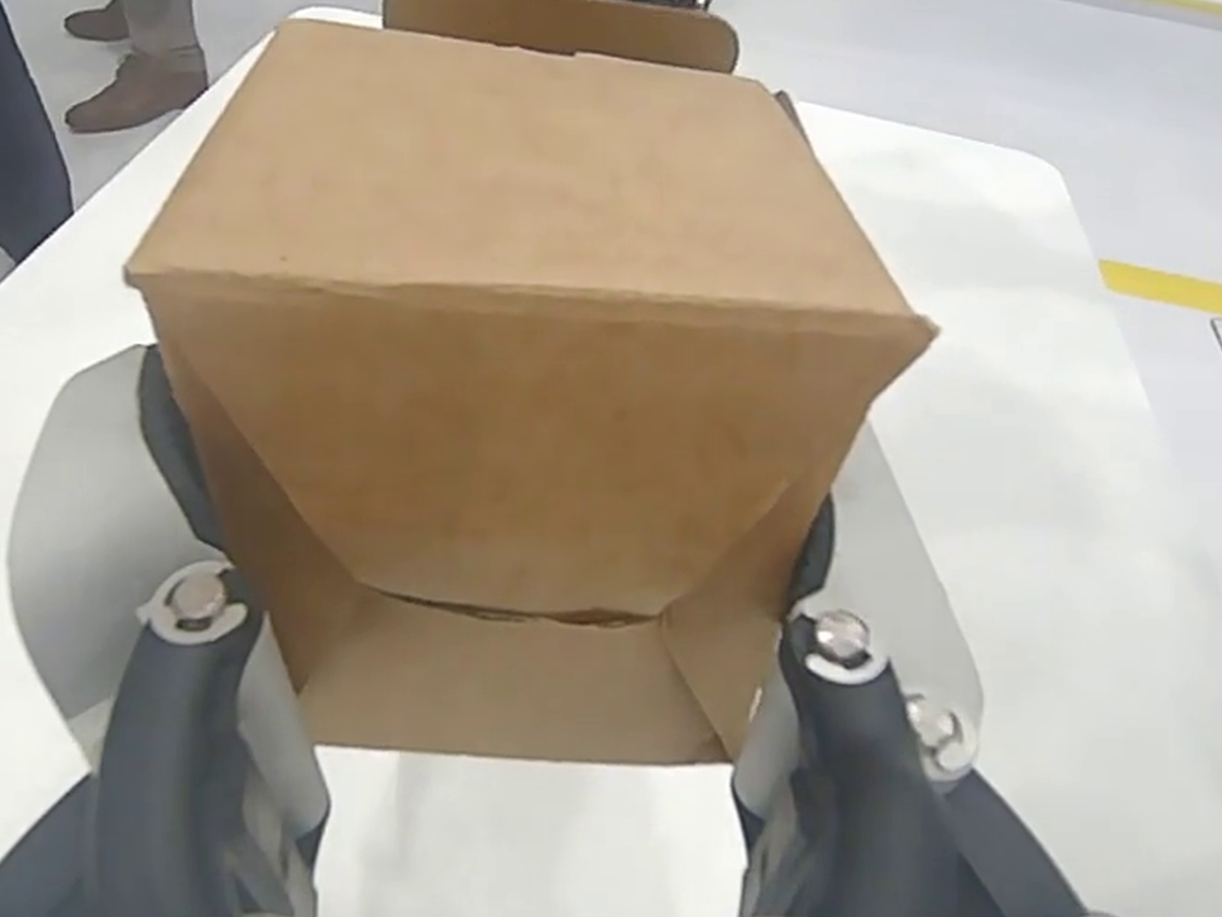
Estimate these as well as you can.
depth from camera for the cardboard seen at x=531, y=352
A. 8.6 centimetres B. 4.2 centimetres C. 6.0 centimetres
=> A
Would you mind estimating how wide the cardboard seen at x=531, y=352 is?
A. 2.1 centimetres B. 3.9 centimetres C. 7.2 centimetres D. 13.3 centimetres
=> C
